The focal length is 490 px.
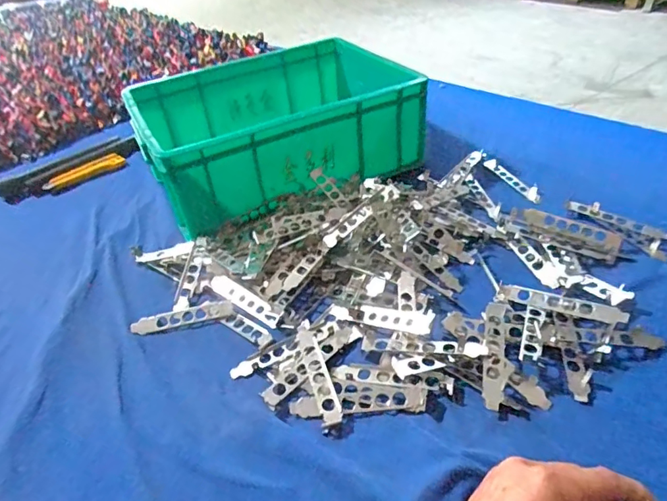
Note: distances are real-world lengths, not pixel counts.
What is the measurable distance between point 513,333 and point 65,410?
45.9cm

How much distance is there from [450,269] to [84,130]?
873mm

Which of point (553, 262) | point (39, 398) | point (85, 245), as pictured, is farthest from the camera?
point (85, 245)

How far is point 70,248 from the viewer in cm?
72.5

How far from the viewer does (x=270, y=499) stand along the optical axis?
396mm

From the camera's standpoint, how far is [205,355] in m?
0.526

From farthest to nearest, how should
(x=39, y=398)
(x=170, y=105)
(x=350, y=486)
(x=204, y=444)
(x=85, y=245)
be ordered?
1. (x=170, y=105)
2. (x=85, y=245)
3. (x=39, y=398)
4. (x=204, y=444)
5. (x=350, y=486)

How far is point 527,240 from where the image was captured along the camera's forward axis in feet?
1.974

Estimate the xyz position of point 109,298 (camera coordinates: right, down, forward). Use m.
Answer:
(-0.286, 0.061, 0.622)

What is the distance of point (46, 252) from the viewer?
0.732 metres

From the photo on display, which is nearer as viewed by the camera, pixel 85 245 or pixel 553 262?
pixel 553 262

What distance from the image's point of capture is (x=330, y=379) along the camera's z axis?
47.1 cm

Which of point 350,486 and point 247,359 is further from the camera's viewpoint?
point 247,359

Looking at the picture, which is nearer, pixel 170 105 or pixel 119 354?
pixel 119 354

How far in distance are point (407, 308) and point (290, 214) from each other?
0.676 ft

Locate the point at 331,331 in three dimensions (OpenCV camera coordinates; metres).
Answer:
(-0.002, 0.087, 0.519)

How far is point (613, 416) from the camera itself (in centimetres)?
42.0

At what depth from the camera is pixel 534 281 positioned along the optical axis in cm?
56.6

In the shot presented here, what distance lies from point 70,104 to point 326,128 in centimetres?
74.7

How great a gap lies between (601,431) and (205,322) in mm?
411

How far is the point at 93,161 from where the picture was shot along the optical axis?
0.936 meters

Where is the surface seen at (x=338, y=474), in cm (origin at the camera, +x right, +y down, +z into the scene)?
(0.4, 18.5, 40.4)

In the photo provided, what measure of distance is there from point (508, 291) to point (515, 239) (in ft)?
0.333
